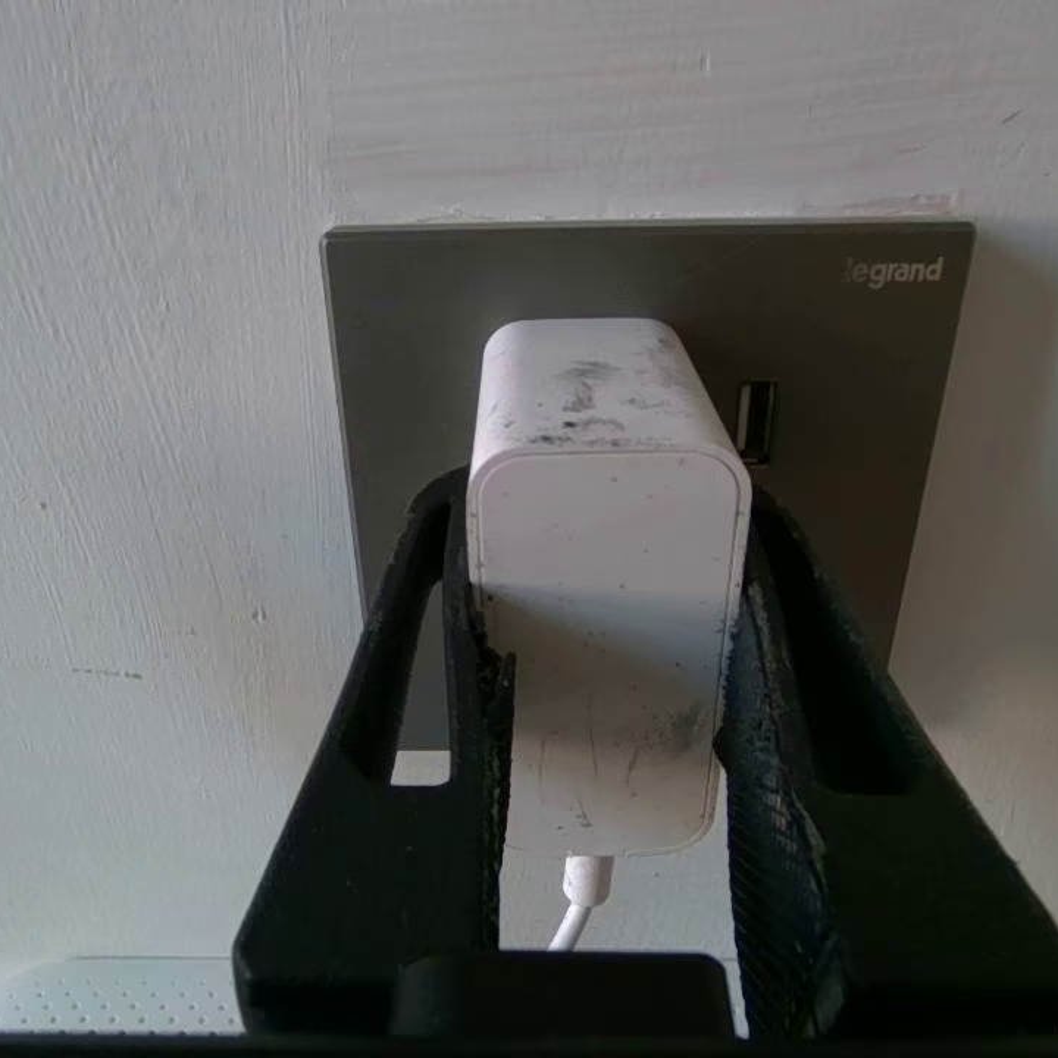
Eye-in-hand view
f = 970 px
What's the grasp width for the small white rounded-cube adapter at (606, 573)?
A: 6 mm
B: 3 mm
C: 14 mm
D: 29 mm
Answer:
D
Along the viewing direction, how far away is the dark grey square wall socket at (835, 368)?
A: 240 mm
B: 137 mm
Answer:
B
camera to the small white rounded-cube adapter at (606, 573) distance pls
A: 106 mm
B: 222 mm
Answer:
A
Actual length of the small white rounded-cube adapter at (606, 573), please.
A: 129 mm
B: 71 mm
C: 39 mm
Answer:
B
